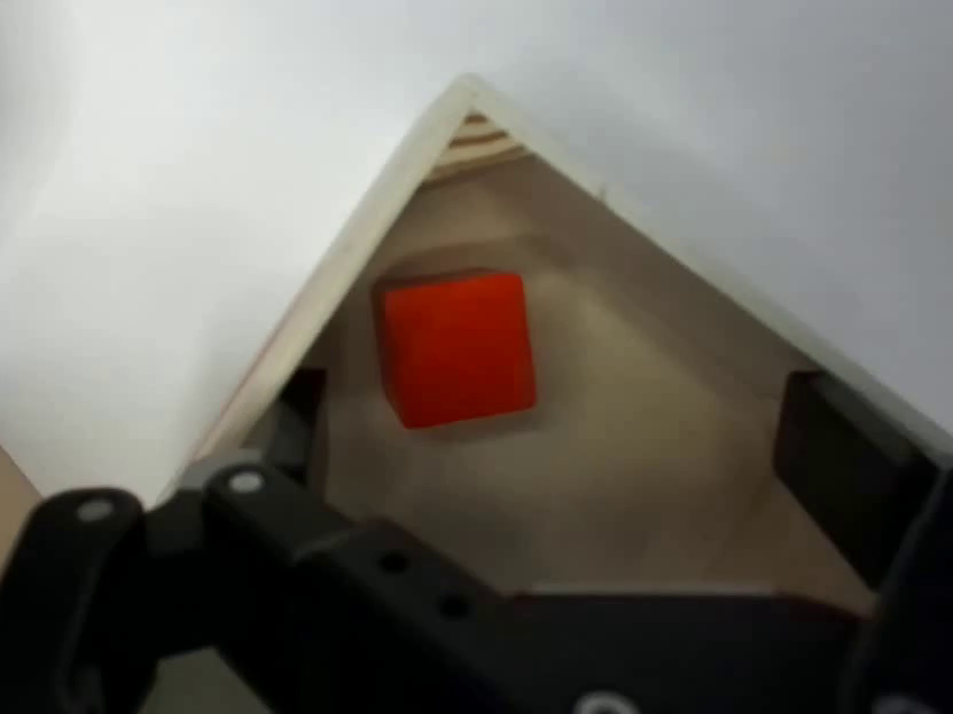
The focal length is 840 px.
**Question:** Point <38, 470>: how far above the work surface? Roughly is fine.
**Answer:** It's 0.00 meters up.

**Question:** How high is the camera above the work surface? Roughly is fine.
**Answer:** It's 0.20 meters up.

